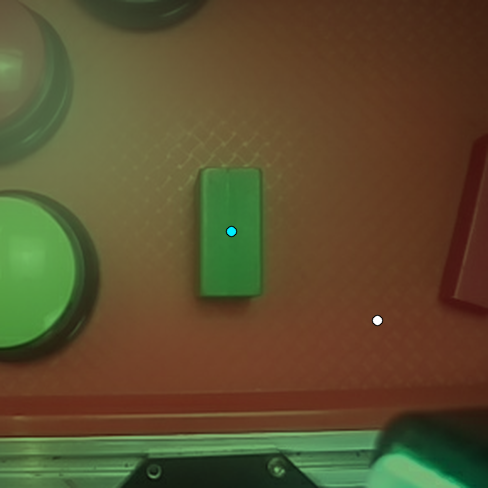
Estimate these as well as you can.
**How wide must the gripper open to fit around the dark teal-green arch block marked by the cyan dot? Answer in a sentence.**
The span of the dark teal-green arch block marked by the cyan dot from edge to edge is 1.2 inches.

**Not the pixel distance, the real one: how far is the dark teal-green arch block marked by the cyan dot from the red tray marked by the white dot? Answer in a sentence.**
The dark teal-green arch block marked by the cyan dot and the red tray marked by the white dot are 3.7 inches apart.

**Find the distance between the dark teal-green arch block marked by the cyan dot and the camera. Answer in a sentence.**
The dark teal-green arch block marked by the cyan dot is at a depth of 10.3 inches.

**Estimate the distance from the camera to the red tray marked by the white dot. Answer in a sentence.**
The distance from the camera to the red tray marked by the white dot is 11.3 inches.

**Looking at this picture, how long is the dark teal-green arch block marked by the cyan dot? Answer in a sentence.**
Physically, the dark teal-green arch block marked by the cyan dot is about 2.4 inches in length.

